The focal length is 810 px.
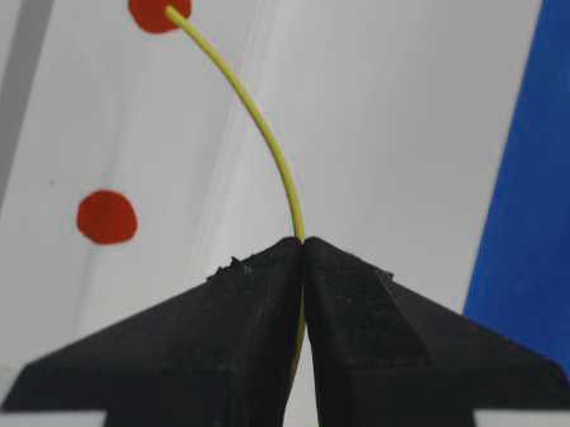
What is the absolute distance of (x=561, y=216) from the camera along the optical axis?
26.5 cm

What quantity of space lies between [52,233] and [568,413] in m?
0.180

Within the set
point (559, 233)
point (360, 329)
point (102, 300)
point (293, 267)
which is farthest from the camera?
point (559, 233)

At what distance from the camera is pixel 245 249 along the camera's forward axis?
25.2 centimetres

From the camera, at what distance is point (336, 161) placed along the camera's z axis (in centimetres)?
25.3

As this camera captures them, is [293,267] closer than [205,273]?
Yes

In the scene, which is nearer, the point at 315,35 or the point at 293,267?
the point at 293,267

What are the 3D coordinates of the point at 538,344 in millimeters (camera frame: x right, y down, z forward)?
(84, 43, 267)

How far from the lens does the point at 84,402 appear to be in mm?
71

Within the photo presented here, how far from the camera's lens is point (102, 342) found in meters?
0.085

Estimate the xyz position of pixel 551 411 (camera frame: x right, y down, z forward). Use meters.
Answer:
(0.023, 0.017, 0.070)

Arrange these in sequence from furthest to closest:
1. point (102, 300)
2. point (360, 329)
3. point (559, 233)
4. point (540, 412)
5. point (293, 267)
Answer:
1. point (559, 233)
2. point (102, 300)
3. point (293, 267)
4. point (360, 329)
5. point (540, 412)

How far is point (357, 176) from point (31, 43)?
4.13 inches

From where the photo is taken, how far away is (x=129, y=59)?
0.226 m

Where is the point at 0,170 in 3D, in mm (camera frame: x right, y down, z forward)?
(-83, -13, 238)

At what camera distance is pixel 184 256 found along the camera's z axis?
229mm

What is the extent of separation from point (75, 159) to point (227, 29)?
0.182 feet

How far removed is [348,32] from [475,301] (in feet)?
0.312

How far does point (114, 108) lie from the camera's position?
0.226 metres

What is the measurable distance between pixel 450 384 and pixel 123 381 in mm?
30

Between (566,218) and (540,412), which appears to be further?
(566,218)

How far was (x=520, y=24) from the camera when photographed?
256 mm
